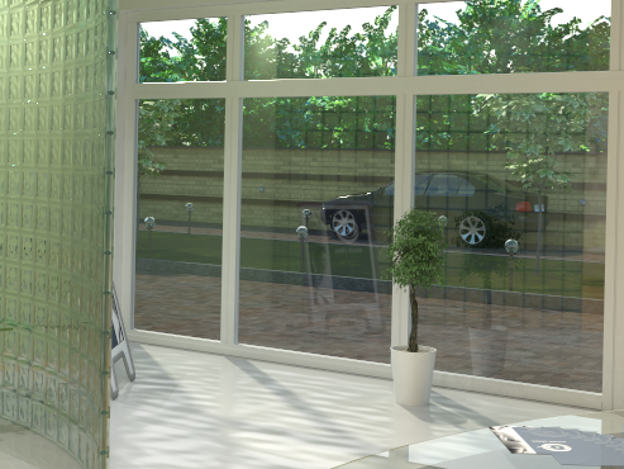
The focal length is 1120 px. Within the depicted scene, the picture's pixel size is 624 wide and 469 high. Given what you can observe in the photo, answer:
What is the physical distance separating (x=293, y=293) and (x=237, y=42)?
2173 millimetres

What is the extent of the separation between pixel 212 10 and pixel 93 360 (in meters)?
4.56

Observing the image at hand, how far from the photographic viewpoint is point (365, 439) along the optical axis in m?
6.93

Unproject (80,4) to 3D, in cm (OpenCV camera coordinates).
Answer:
(-129, -128, 615)

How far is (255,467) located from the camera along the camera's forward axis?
20.5ft

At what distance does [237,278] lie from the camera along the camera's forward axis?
960 cm

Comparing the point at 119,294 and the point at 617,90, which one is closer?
the point at 617,90

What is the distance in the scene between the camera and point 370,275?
8.91 m

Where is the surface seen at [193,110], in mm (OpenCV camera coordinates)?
(-1044, -1083, 9768)

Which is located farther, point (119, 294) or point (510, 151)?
point (119, 294)

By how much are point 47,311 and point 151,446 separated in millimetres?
1001

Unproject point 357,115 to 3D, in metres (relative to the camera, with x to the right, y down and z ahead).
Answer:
(0.36, -0.94, 8.90)

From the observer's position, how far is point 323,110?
9070 mm

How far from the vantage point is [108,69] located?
5511 mm

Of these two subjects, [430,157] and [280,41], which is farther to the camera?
[280,41]

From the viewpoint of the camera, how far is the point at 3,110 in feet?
23.1

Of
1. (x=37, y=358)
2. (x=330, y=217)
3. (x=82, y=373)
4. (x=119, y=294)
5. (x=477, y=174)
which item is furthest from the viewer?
(x=119, y=294)

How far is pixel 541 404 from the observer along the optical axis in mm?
8078

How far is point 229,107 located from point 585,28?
3.10 m

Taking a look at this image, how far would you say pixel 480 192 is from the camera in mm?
8395

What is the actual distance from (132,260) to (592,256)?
4.23 m

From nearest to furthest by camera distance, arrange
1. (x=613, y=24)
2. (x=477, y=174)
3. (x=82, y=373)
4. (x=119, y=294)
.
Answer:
(x=82, y=373) → (x=613, y=24) → (x=477, y=174) → (x=119, y=294)

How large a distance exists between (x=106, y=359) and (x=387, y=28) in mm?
4149
